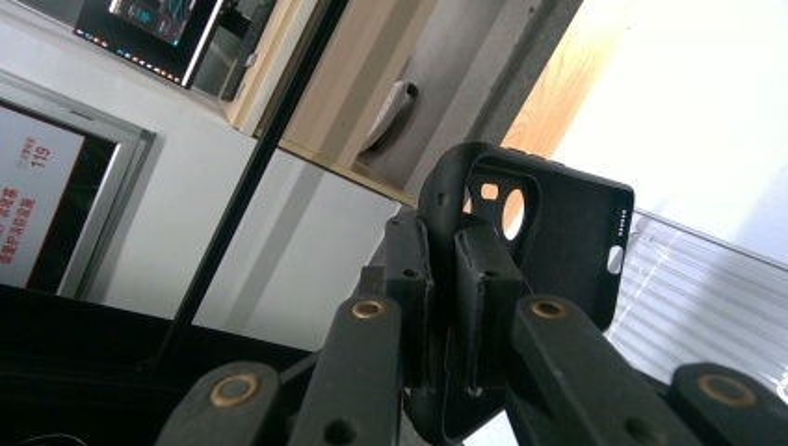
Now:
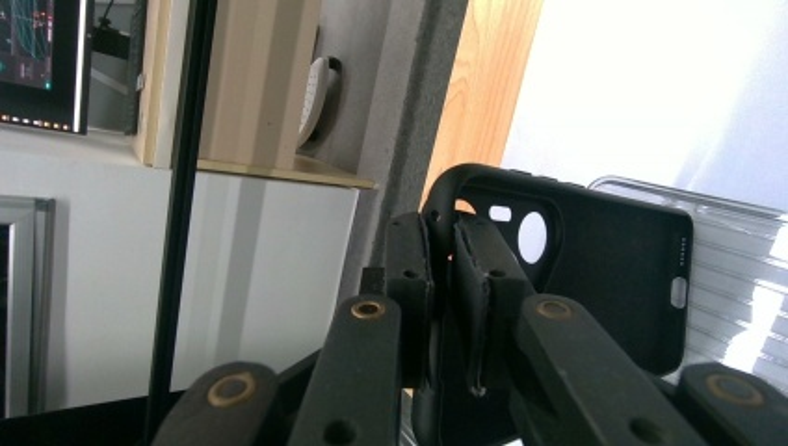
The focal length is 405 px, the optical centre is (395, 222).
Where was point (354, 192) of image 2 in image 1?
[396, 205]
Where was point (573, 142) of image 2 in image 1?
hidden
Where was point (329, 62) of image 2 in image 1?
[408, 87]
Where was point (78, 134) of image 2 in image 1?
[184, 88]
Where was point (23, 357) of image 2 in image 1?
[85, 255]
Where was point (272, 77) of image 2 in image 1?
[358, 85]
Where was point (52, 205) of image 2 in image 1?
[153, 138]
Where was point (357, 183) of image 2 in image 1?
[401, 198]
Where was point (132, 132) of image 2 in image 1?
[229, 98]
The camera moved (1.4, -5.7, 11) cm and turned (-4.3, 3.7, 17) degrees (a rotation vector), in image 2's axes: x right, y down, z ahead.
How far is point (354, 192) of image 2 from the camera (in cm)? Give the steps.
Same point in image 1: (396, 205)
Lens distortion: small
With the camera's turn undone = (396, 205) rotated by (4.3, -3.7, -17) degrees = (361, 179)
Shift in y = 179 − 192 = -13 px
Pixels from centre = 179 − 222 = -43 px
Depth = (focal length × move down − pixels from centre × move ahead) ÷ shift = (405 × (-5.7) − (-43) × 11) ÷ (-13) = (-2308.5 − (-473)) ÷ (-13) = -1835.5 ÷ (-13) = 141.2 cm
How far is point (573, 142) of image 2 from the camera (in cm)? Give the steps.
Same point in image 1: hidden, so can't triangulate
Estimated depth ≈ 25.4 cm
